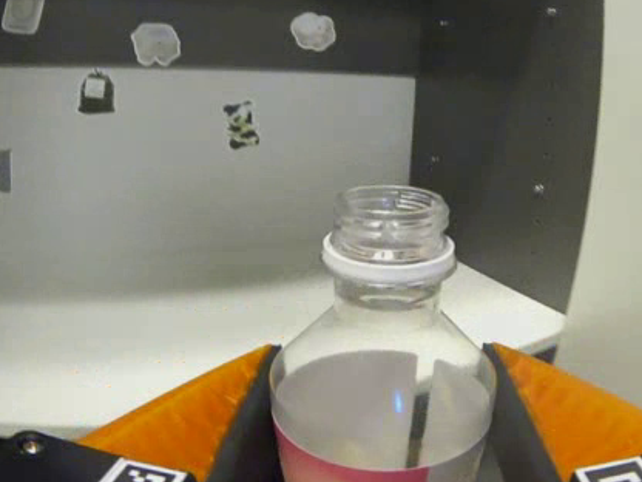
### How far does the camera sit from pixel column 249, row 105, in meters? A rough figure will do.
The camera is 0.45 m from pixel column 249, row 105.

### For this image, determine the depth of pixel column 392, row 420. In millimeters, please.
About 107 mm from the camera.

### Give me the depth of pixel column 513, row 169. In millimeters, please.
Somewhere near 383 mm.

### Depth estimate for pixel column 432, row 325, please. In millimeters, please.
It's roughly 118 mm from the lens.

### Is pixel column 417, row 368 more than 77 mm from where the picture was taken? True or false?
True

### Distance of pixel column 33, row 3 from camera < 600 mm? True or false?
True

